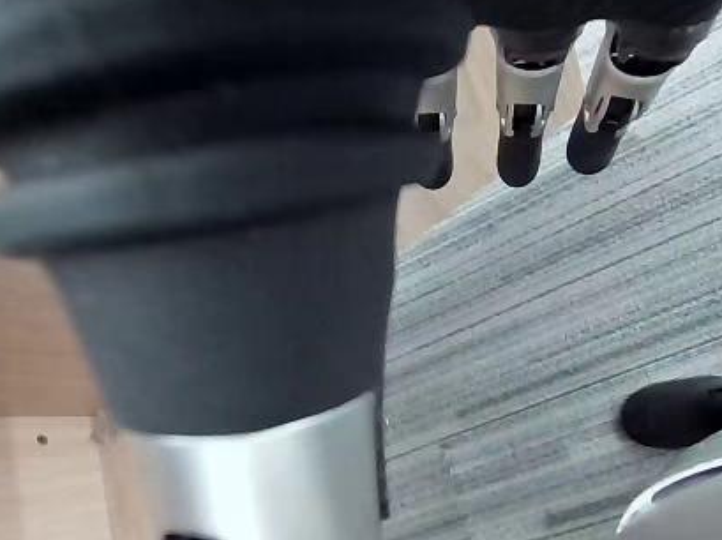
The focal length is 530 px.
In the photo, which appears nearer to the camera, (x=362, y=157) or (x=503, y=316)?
(x=362, y=157)

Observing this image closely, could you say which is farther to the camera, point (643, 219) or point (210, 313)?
point (643, 219)

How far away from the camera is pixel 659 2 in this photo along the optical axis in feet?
0.259

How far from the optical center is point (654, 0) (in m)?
0.078

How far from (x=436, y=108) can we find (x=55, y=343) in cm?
56.6

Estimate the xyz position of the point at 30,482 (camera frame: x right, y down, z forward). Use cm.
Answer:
(-41.4, 27.1, 71.0)

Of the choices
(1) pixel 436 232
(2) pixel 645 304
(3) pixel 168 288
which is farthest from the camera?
(1) pixel 436 232

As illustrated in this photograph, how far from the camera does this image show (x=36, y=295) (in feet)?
1.630

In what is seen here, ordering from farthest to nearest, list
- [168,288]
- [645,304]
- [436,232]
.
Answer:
[436,232]
[645,304]
[168,288]

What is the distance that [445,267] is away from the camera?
2.269ft

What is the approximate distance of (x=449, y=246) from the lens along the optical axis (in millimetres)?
697

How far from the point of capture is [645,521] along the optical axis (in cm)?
13.9

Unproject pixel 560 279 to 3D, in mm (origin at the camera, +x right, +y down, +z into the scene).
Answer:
(238, 11, 611)

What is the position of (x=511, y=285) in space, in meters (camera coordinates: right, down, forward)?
(0.186, 0.018, 0.640)

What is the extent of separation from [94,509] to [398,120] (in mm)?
841

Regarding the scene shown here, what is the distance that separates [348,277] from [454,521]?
2.052 ft

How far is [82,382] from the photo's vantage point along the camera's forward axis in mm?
696

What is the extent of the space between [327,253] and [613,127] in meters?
0.113

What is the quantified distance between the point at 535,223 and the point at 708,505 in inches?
21.74

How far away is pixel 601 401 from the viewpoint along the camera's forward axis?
0.555 meters

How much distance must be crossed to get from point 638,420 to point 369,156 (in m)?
0.565

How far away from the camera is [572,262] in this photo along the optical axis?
0.609 m

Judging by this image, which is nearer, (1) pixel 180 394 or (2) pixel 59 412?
(1) pixel 180 394
